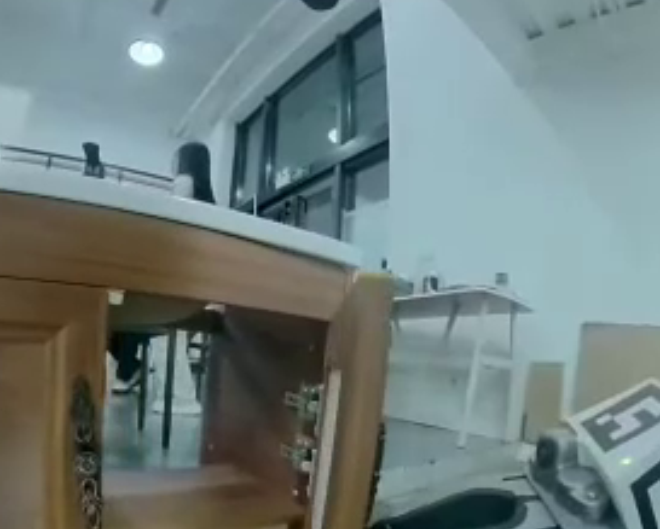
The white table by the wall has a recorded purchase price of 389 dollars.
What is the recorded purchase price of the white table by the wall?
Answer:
The recorded purchase price of the white table is 389 dollars.
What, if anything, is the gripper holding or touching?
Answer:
Nothing that can be clearly seen.
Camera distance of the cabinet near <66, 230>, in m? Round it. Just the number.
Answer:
0.3
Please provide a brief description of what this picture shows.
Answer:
The picture shows a wooden cabinet with a white top and an open door in a white-walled room, with a white table, dark-framed windows and a black-and-white patterned marker in view.
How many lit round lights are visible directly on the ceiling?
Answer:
One light.
